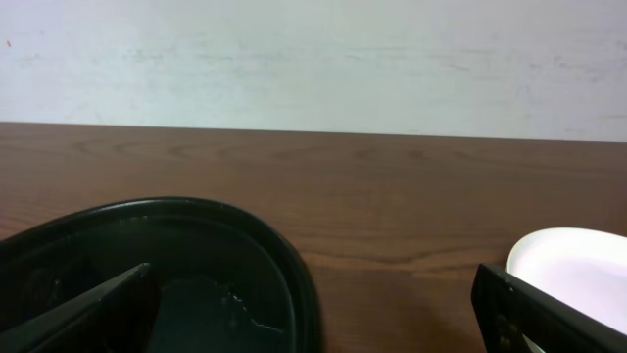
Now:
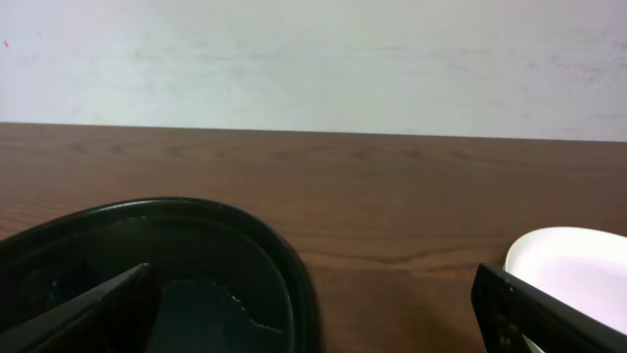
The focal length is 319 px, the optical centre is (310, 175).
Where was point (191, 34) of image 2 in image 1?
[193, 34]
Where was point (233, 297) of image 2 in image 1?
[235, 297]
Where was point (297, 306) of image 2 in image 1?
[298, 306]
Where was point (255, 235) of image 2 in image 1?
[256, 235]
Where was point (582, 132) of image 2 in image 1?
[583, 133]
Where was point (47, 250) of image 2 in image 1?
[49, 249]
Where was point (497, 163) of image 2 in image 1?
[498, 163]
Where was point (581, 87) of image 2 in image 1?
[582, 88]
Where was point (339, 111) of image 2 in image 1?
[340, 111]
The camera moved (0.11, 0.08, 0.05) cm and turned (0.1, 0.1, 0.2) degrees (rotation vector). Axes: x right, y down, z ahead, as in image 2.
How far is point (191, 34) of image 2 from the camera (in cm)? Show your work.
In image 1: (193, 34)
Lens distortion: small
Corrected for the turn = (193, 34) rotated by (-0.1, -0.1, -0.2) degrees = (192, 35)
Parallax in x = 192 − 191 = 1 px, too small to triangulate
Depth by eye ≈ 55.3 cm
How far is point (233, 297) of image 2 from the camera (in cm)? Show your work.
In image 1: (235, 297)
Lens distortion: small
Corrected for the turn = (235, 297) rotated by (-0.1, -0.1, -0.2) degrees = (235, 298)
Parallax in x = 235 − 233 = 2 px, too small to triangulate
Depth by eye ≈ 29.3 cm
